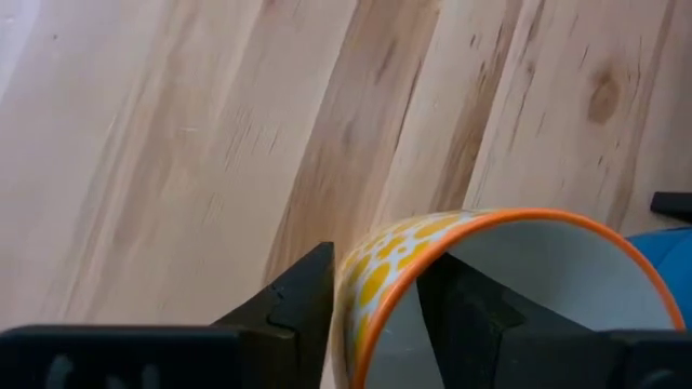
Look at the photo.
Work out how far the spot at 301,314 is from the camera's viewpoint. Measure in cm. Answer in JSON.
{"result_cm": 6.3}
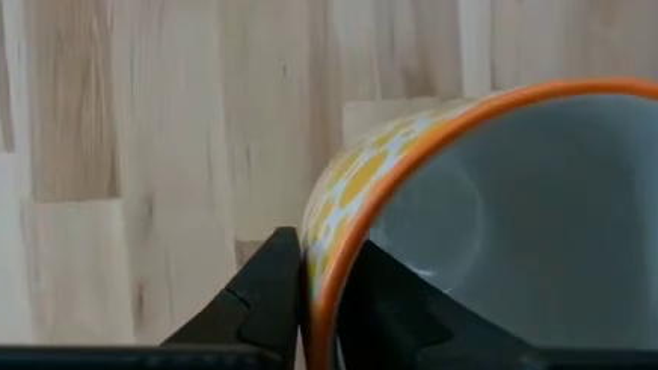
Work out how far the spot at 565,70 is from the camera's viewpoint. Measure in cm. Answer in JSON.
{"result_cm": 18.1}
